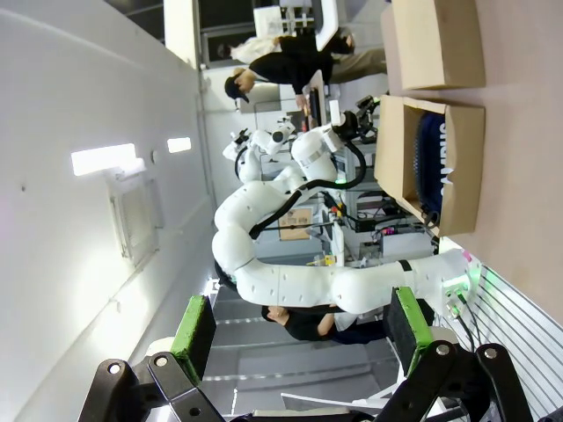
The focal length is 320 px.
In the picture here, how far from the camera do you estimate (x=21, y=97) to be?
133.1 centimetres

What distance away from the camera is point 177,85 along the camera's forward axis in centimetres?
440.2

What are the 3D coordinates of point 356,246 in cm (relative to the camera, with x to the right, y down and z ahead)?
(58.1, 22.0, 243.6)

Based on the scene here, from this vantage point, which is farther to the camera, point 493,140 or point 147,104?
point 147,104

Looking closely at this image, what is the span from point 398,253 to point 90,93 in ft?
9.00

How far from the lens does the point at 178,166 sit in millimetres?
4264

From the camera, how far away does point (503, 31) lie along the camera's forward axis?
0.35 meters

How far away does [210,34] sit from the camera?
5255 mm

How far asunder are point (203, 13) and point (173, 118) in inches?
103.65

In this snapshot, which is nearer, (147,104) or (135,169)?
(135,169)

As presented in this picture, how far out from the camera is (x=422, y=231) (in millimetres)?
2314

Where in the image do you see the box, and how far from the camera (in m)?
(462, 167), 0.489 m

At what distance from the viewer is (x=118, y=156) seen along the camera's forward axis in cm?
259.2

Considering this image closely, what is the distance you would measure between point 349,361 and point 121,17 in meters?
4.92

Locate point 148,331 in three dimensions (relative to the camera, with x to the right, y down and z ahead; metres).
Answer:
(-1.265, 1.071, 2.747)

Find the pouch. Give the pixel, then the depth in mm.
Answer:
(431, 154), 573 mm

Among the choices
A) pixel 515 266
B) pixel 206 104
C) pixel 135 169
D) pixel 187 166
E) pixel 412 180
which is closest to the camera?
pixel 515 266

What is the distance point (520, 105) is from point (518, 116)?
18 millimetres

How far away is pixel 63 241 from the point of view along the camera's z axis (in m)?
1.75
